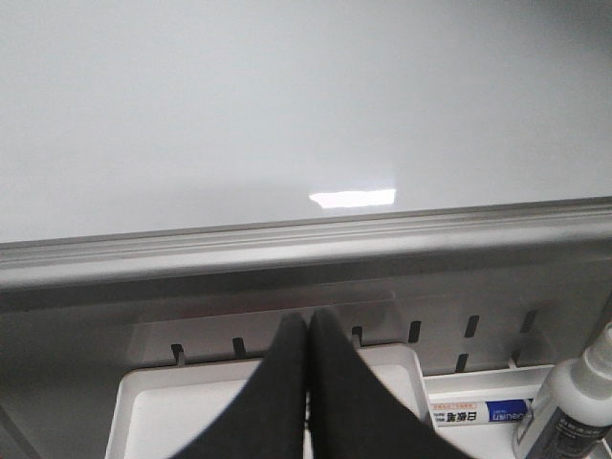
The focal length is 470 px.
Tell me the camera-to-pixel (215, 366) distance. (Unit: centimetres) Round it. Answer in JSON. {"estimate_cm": 32}
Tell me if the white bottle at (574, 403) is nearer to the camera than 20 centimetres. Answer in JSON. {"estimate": false}
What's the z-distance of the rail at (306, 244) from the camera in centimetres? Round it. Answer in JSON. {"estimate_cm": 21}
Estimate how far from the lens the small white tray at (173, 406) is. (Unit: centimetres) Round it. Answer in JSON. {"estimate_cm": 32}
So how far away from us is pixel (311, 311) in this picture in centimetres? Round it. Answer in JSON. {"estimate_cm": 30}
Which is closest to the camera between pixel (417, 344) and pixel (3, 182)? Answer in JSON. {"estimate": "pixel (3, 182)"}
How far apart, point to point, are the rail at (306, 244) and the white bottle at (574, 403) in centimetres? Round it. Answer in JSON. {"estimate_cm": 18}
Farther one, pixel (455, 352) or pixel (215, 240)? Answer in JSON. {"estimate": "pixel (455, 352)"}
